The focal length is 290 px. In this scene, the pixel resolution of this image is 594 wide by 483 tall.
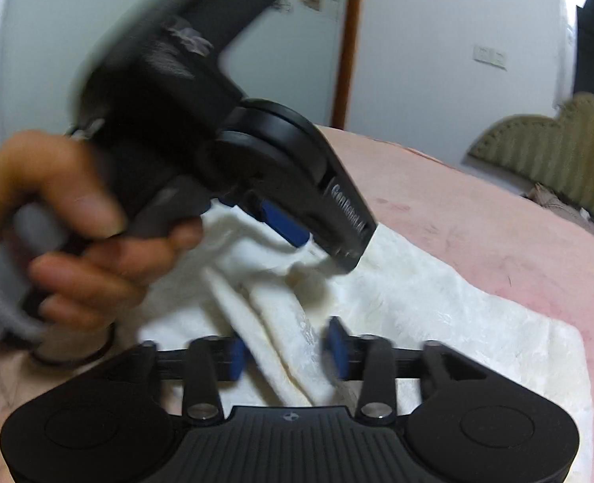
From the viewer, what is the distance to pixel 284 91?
1217mm

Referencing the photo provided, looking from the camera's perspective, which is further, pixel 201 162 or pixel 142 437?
pixel 201 162

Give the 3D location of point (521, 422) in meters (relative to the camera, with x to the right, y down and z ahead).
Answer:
(0.049, 0.038, 0.041)

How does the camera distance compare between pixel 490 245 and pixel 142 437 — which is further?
pixel 490 245

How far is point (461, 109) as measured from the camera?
1.142 meters

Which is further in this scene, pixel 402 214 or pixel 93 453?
pixel 402 214

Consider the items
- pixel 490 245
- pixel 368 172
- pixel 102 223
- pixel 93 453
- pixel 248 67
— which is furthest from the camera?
pixel 248 67

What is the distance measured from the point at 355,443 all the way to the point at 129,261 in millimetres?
108

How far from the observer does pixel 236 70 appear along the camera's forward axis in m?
0.970

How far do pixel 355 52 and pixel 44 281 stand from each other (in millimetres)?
1701

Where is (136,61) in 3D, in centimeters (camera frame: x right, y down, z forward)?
(-4.7, -5.4, 6.6)

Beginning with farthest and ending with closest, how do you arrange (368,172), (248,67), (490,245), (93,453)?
(248,67), (368,172), (490,245), (93,453)

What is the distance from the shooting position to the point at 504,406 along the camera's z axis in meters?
0.048

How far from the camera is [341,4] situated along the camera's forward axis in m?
1.199

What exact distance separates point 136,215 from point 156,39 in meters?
0.070

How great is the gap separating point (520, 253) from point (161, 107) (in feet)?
1.223

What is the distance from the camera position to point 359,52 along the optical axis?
4.456 ft

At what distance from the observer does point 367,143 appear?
60.2 cm

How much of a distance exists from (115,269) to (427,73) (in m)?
1.538

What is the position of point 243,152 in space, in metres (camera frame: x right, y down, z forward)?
(-0.017, -0.029, 0.093)

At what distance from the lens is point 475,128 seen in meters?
1.130

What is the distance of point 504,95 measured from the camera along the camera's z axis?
0.976 meters

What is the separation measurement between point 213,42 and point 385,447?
0.395ft
